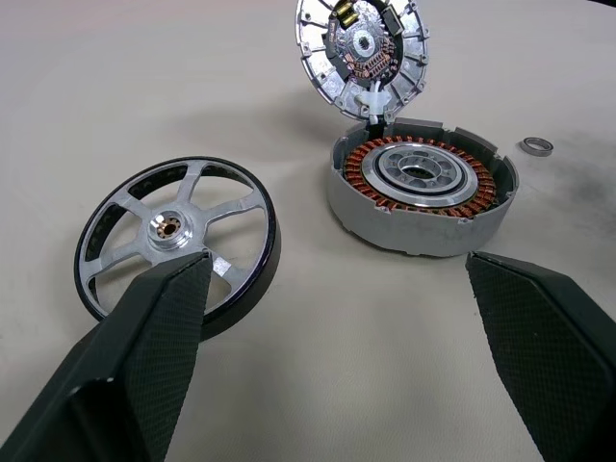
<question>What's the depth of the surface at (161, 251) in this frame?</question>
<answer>0.160 m</answer>
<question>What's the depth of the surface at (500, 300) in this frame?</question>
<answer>0.087 m</answer>
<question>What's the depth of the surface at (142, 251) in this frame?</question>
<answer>0.160 m</answer>
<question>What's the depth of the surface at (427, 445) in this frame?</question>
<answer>0.120 m</answer>
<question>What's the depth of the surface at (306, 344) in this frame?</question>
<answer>0.148 m</answer>
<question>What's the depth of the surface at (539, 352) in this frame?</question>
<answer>0.072 m</answer>
